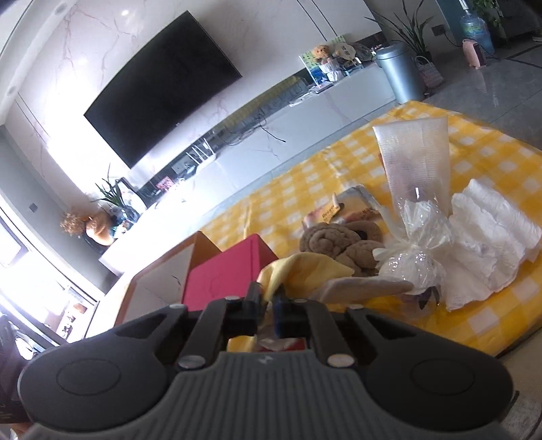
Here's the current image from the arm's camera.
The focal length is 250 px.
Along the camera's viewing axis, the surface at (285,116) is 1.55m out.
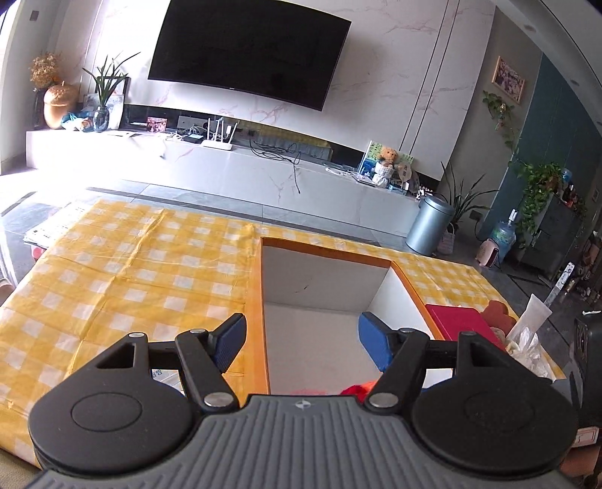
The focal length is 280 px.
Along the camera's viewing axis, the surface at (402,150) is 1.90m out.
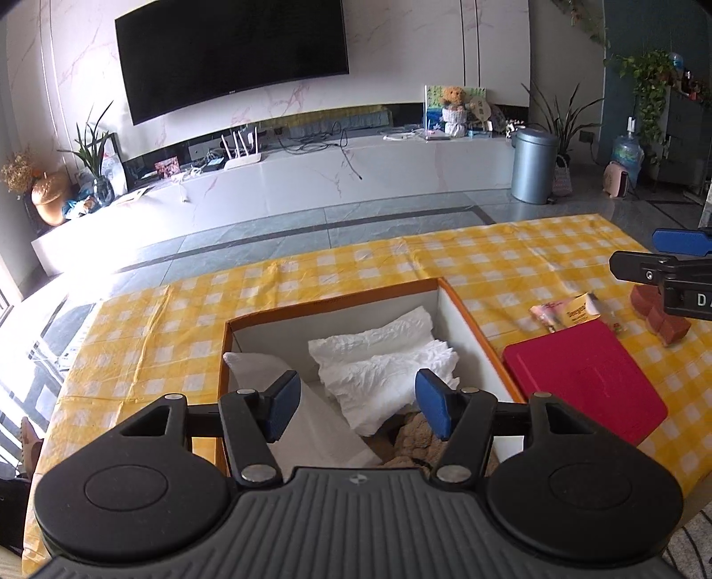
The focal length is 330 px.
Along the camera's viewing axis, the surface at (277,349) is 0.32m out.
